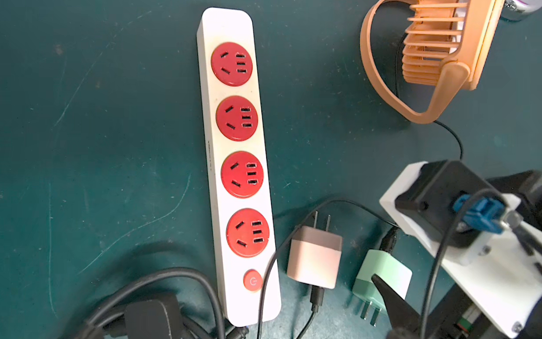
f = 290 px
Q1. is the orange desk fan located at 452,14 nearer to camera compared to pixel 455,147
Yes or no?
A1. yes

Q2. Looking at this photo, is pixel 70,179 or the pink plug adapter located at 313,258 farther from where the picture was taken?
A2. the pink plug adapter located at 313,258

Q3. Find the depth of the cream power strip located at 239,164. (Unit: millimeters) Write numbers in words.
A3. two hundred thirty-seven millimetres

Q4. How do pixel 406,140 and pixel 0,207 compare, which is closer to the camera?
A4. pixel 0,207

